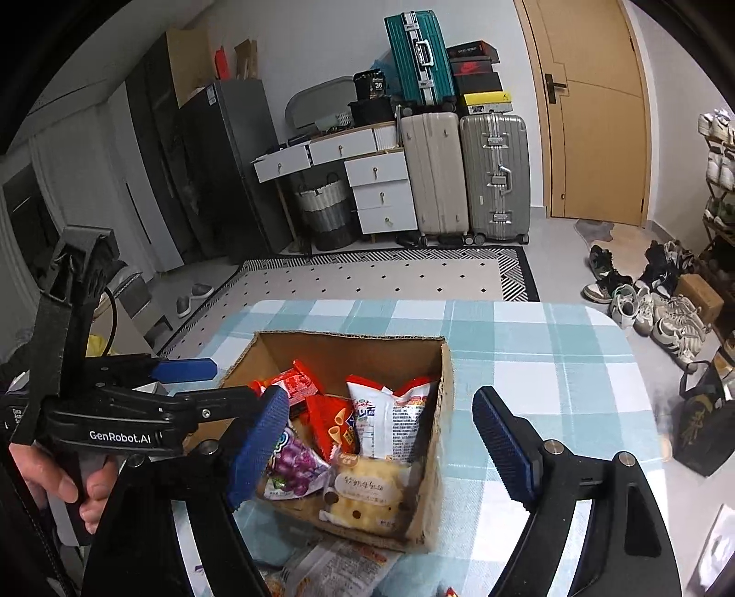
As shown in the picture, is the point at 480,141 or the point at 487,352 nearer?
the point at 487,352

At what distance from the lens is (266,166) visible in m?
1.482

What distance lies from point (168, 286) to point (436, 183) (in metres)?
2.532

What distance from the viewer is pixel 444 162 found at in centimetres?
127.0

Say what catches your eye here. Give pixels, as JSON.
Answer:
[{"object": "clear-wrapped yellow cake", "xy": [368, 494]}]

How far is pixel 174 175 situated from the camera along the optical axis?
1.691 metres

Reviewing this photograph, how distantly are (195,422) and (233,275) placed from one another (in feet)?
6.834

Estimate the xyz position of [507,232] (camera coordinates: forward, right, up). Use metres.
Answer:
(1.391, 0.700, 0.470)

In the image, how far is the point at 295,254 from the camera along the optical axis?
6.286ft

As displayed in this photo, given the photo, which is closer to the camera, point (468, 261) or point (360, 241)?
point (468, 261)

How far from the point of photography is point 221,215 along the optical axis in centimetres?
183.0

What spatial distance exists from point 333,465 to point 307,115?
212.5cm

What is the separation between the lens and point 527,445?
0.074 meters

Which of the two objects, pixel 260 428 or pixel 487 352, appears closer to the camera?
pixel 260 428

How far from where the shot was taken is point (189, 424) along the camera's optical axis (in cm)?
11.6

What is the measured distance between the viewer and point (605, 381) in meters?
0.240

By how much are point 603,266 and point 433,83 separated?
1.226 m

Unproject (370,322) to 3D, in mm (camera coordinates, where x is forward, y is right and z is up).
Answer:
(417, -15, -7)
